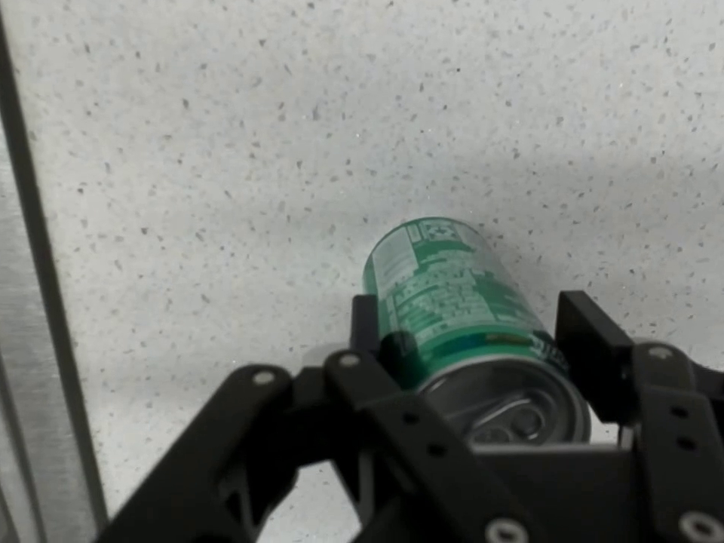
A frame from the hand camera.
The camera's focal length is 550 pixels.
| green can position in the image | (450, 290) |
